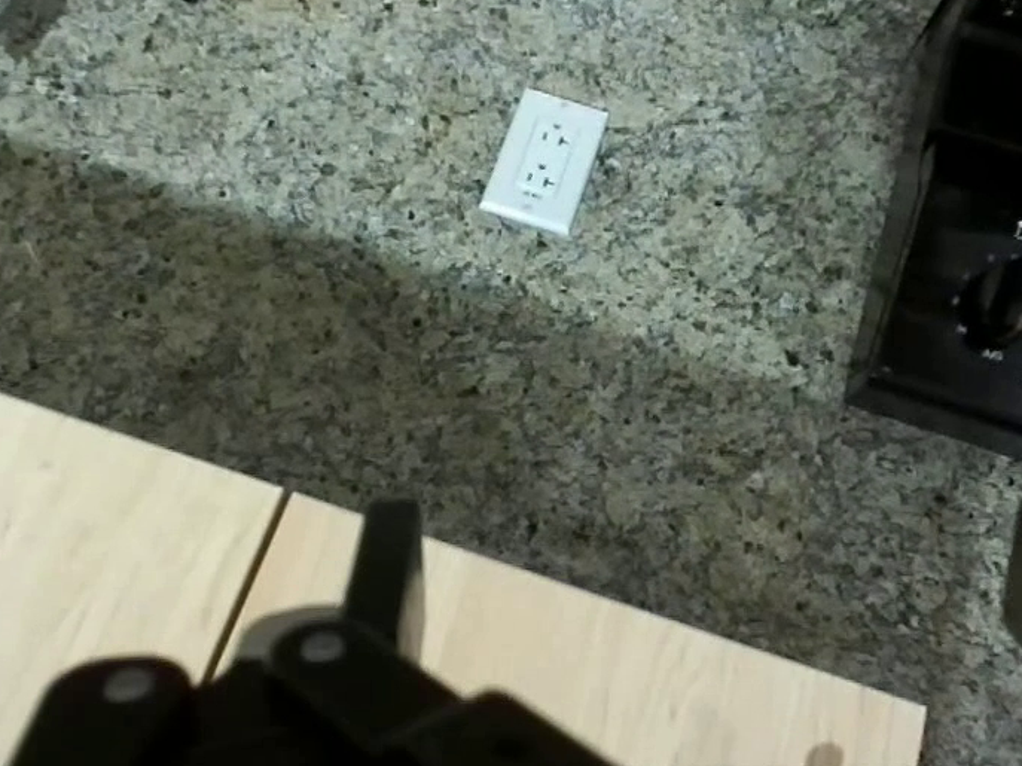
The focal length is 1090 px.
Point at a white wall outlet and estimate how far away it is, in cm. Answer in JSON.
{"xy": [536, 186], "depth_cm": 81.3}
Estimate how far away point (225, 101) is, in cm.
82.2
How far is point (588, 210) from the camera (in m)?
0.810
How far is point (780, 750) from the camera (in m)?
0.392
